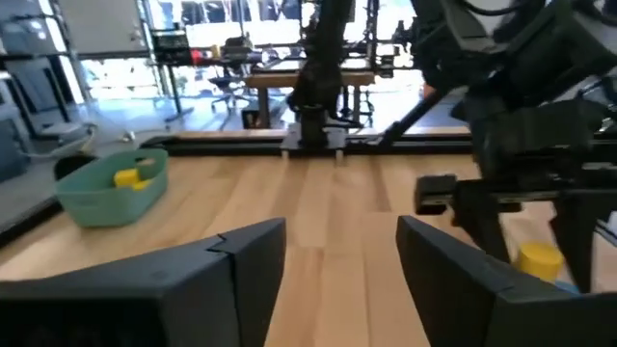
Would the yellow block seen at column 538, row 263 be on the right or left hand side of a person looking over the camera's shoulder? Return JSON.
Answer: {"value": "right"}
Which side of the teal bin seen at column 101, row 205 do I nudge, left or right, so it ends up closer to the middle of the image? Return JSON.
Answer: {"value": "left"}
